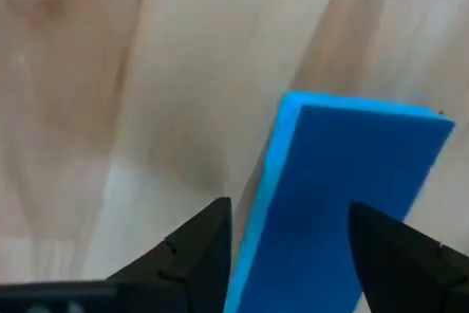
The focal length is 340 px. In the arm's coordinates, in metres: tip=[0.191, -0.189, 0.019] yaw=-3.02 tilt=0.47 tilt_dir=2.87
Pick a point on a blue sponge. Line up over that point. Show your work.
Blue sponge: at (353, 150)
Spot straight below the gripper: (288, 206)
Offset right in the picture ≈ 0.022 m
Offset up in the picture ≈ 0.016 m
Picture right, in the arm's axes = (cos(yaw), sin(yaw)) = (cos(-3.02), sin(-3.02)) = (-0.993, -0.121)
Picture up, in the arm's axes = (-sin(yaw), cos(yaw)) = (0.121, -0.993)
Move = offset right × picture right + offset up × picture up = 0.022 × (-0.993, -0.121) + 0.016 × (0.121, -0.993) = (-0.020, -0.019) m
Target = tip + move = (0.191, -0.189) + (-0.020, -0.019) = (0.171, -0.208) m
Length of the move = √((-0.020)² + (-0.019)²) = 0.028 m
Lined up before moving (within 0.02 m)? 0.028 ≥ 0.02, so no
